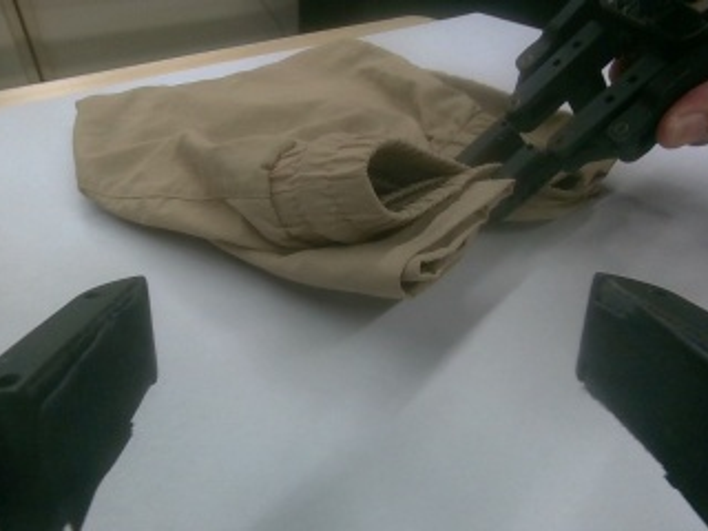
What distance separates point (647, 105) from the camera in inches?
7.46

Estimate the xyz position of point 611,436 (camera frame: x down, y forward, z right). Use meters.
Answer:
(0.057, 0.166, 0.086)

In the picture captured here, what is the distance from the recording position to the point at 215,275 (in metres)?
0.210

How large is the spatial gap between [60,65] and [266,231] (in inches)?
56.25

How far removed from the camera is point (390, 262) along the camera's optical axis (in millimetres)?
166

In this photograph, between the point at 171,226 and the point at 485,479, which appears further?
the point at 171,226

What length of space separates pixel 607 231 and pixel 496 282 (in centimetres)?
8.3

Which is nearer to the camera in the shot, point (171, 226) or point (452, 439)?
point (452, 439)

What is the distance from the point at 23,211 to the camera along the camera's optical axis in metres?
0.235

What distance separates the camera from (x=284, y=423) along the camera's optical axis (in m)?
0.158

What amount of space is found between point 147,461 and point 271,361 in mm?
53

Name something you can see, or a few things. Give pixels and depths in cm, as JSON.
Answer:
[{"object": "trousers", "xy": [293, 175], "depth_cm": 18.5}]

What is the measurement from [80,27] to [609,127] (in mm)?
1487

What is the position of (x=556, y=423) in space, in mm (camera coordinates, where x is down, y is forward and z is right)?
(54, 168, 68)

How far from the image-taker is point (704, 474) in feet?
0.234

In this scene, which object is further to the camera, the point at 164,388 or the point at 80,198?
the point at 80,198

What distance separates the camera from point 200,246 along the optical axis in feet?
0.736

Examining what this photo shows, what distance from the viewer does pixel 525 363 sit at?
18.7cm
